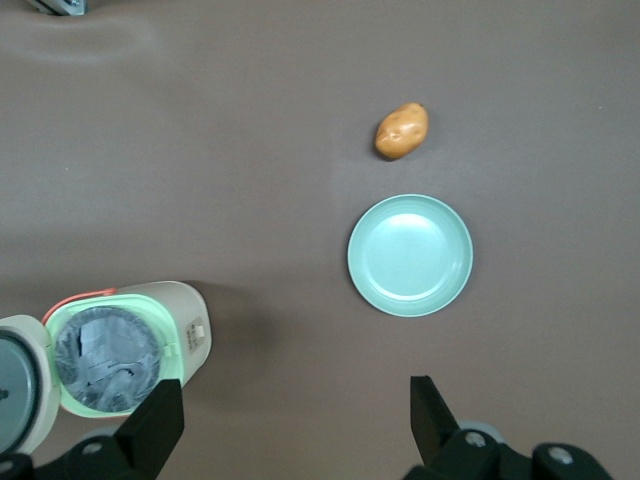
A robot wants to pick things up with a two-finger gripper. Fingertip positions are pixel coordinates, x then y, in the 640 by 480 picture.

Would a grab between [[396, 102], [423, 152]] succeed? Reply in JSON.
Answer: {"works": true}

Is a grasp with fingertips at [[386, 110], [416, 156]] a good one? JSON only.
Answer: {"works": true}

